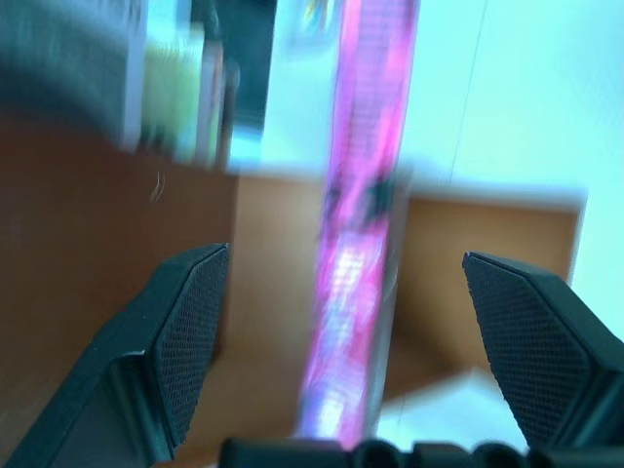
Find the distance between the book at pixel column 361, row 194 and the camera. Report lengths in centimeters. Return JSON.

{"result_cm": 10}

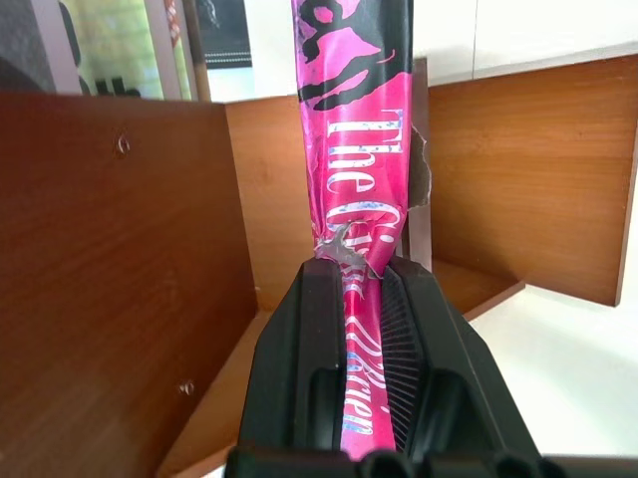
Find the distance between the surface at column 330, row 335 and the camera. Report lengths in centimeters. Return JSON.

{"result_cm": 7}

